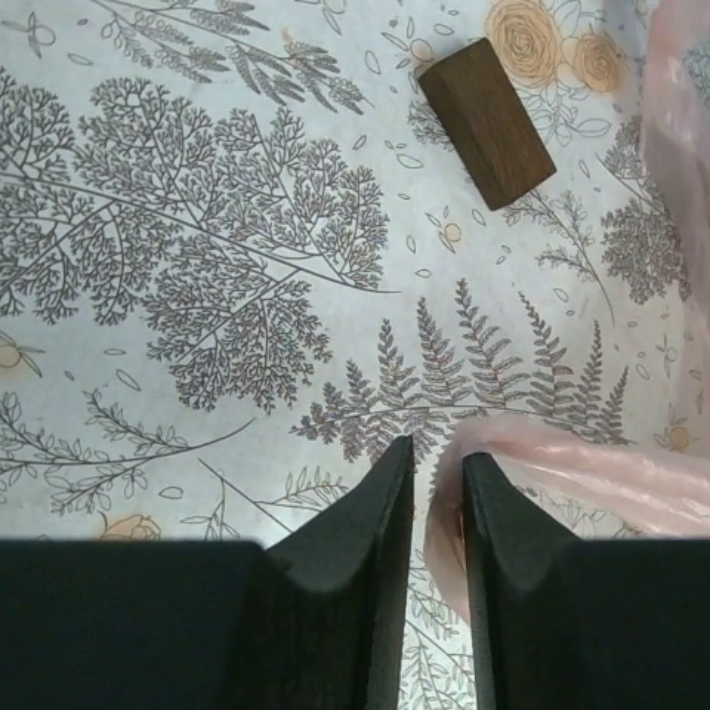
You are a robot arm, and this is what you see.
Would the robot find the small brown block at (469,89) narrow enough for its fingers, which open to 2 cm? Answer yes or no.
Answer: No.
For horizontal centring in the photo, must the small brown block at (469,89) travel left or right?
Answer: Left.
